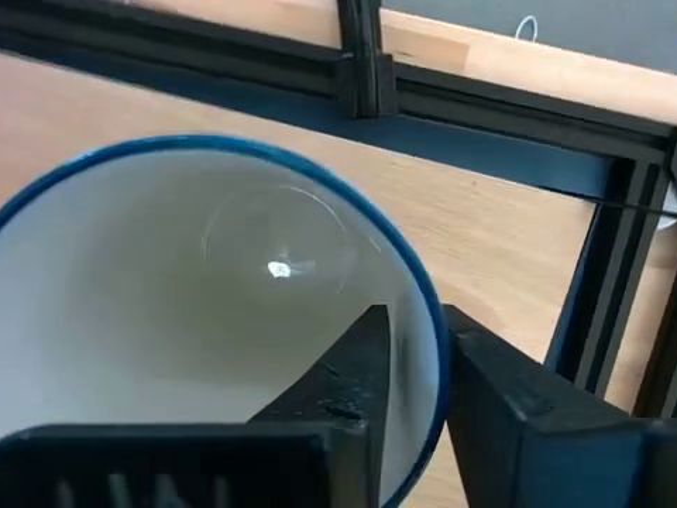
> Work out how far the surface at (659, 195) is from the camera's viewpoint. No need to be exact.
roughly 21 cm
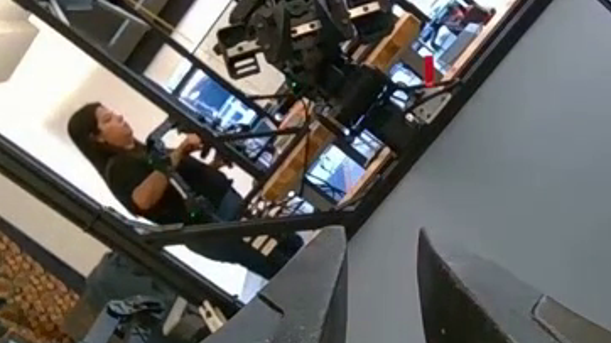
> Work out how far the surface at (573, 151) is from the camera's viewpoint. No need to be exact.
roughly 43 cm
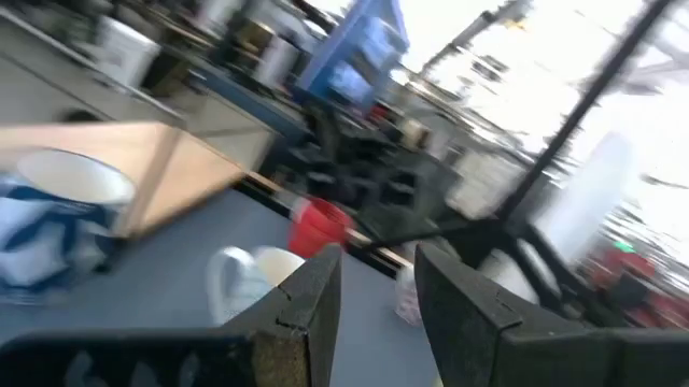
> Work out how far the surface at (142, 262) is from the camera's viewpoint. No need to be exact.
roughly 39 cm
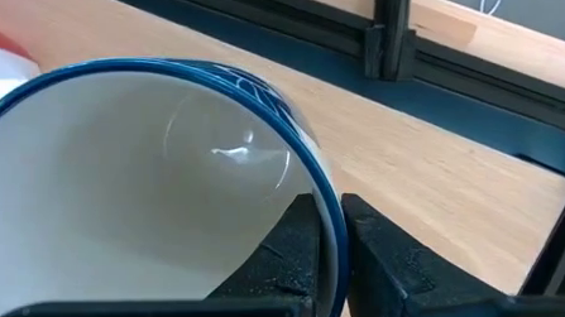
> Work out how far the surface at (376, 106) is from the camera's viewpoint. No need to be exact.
roughly 19 cm
